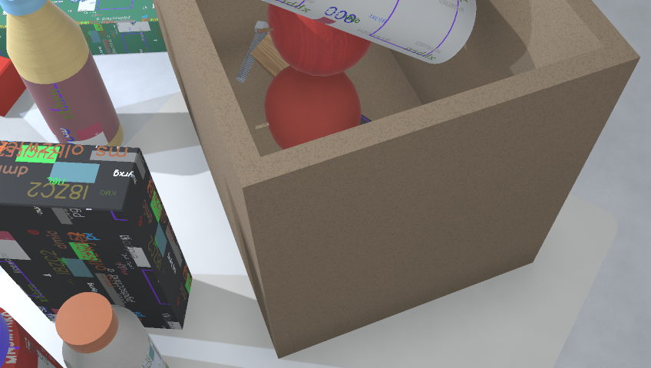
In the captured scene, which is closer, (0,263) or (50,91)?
(0,263)

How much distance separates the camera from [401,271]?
0.441m

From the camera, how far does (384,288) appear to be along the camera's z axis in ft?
1.489

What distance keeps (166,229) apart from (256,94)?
20.3cm

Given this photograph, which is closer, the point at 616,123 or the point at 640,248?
the point at 640,248

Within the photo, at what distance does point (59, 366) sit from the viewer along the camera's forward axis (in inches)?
16.93

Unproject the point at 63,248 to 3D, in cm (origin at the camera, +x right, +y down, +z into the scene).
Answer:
(-14.9, 3.6, 39.9)

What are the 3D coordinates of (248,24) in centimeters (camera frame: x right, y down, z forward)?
(-6.8, -14.1, 62.3)

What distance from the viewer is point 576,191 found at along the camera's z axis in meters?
0.556

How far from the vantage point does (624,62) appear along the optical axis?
1.100 ft

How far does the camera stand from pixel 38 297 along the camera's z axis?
1.523 feet

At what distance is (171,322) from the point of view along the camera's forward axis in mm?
486

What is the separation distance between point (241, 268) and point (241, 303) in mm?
28

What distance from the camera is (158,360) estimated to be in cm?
43.9

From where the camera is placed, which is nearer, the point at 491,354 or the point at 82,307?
the point at 82,307

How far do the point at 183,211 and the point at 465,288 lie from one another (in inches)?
8.77

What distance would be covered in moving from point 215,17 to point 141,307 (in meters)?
0.264
